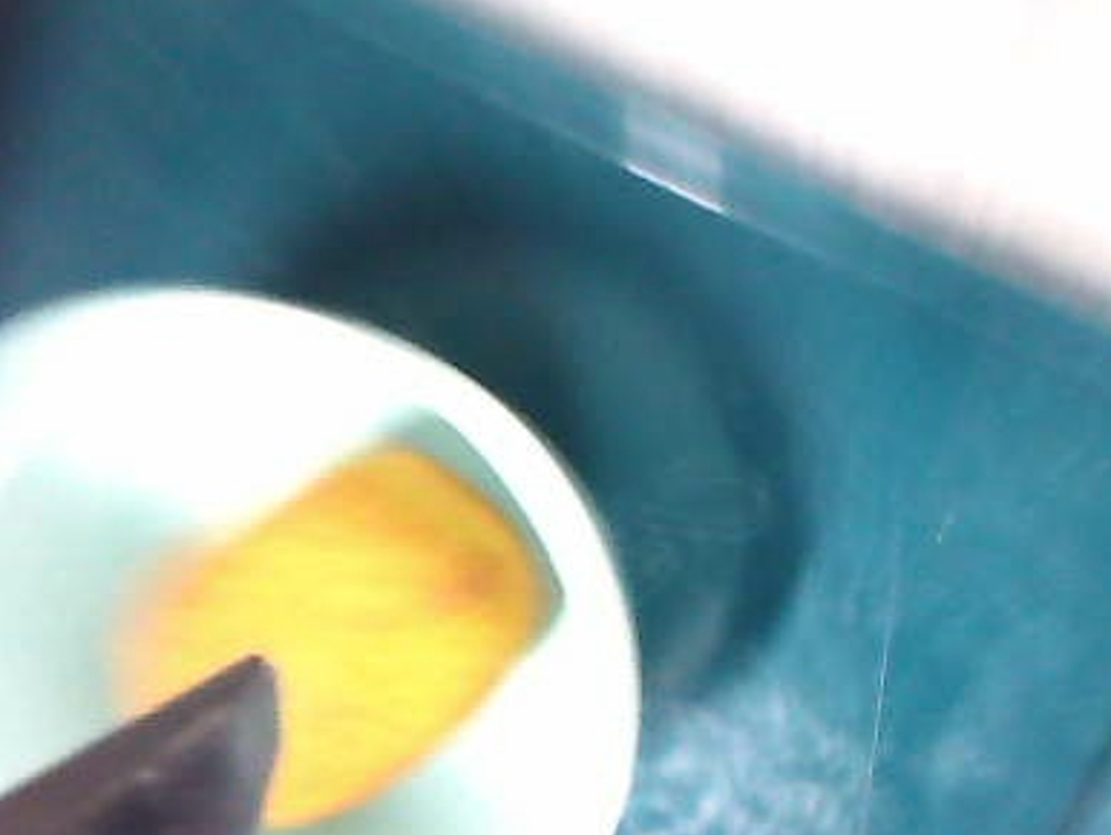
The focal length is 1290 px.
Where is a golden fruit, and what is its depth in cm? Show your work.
Position in the image: (343, 632)
Edge pixels: (246, 525), (430, 755)
Size in pixels = sqrt((430 - 246)^2 + (755 - 525)^2) = 295 px
Physical size ≈ 4.9 cm
Distance from the camera = focal length * physical size / size in pixels = 1290 * 4.9 / 295 = 21.4 cm
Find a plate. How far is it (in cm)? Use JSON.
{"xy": [977, 560], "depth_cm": 23.6}
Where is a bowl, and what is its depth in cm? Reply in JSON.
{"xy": [53, 416], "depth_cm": 21.4}
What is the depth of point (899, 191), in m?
0.226
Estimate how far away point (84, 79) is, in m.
0.243
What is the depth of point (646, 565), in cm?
24.6
